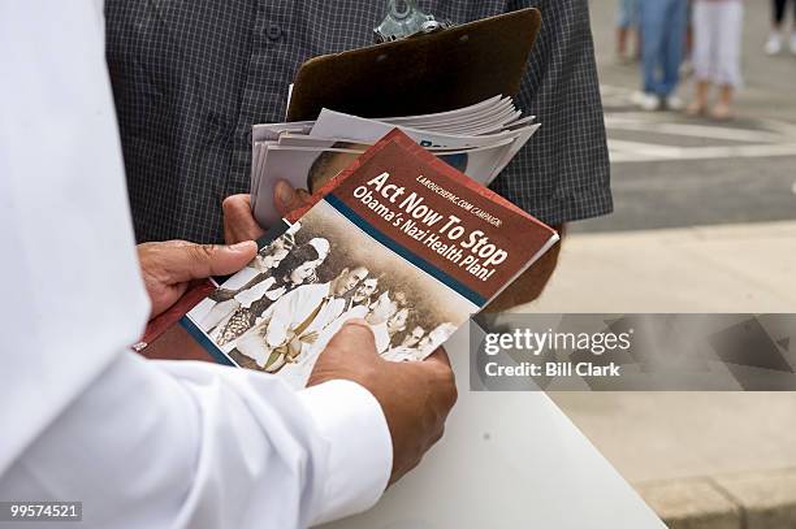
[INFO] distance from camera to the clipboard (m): 1.33
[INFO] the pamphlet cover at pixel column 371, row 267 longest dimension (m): 0.29
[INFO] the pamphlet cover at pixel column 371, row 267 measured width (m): 0.14
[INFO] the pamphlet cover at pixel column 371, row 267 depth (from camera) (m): 1.23
